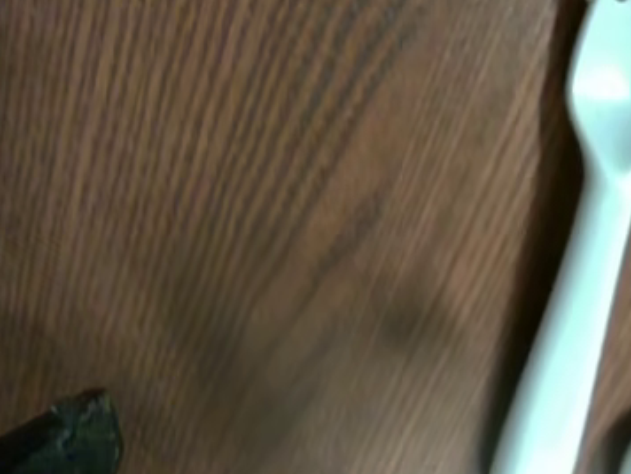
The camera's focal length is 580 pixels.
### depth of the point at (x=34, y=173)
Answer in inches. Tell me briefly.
About 5.5 inches from the camera.

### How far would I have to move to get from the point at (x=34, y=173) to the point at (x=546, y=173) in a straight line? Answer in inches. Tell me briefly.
4.6 inches

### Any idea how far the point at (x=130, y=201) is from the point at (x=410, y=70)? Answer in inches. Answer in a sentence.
My estimate is 2.8 inches.

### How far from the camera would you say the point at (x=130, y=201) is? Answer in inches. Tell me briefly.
5.5 inches or so.

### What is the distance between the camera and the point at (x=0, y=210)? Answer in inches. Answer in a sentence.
I'd estimate 5.6 inches.

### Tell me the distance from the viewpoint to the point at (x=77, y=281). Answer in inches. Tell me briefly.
About 5.8 inches.

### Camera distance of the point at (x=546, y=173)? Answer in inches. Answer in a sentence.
That's 4.9 inches.

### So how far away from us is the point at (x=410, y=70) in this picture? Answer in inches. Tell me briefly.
About 4.8 inches.

